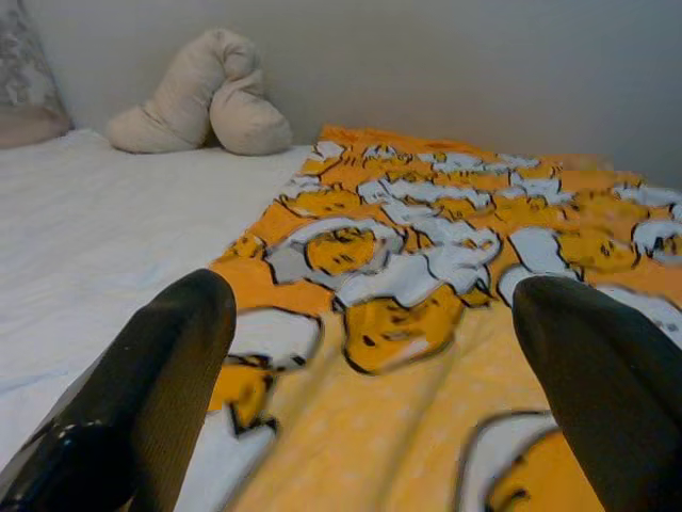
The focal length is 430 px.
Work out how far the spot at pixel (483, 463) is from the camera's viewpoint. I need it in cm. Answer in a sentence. The z-distance from the camera to the spot at pixel (483, 463) is 26.4cm.
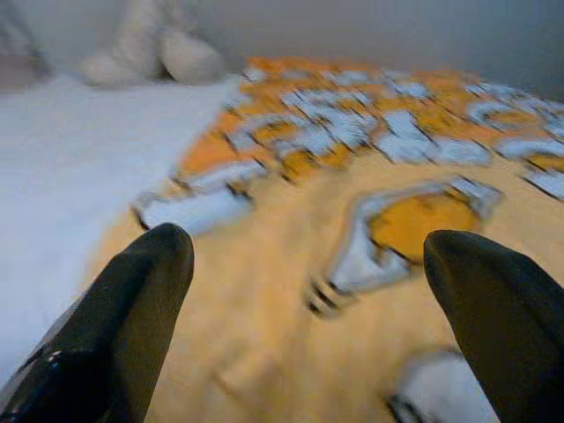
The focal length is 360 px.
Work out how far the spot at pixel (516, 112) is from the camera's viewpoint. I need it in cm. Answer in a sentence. The z-distance from the camera to the spot at pixel (516, 112) is 77.8cm.
